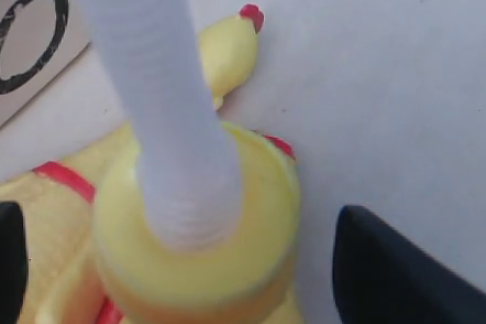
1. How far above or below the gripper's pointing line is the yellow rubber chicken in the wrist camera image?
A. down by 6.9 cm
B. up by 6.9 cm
A
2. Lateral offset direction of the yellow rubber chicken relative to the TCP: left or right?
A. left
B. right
A
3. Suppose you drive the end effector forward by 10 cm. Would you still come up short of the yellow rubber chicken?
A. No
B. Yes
A
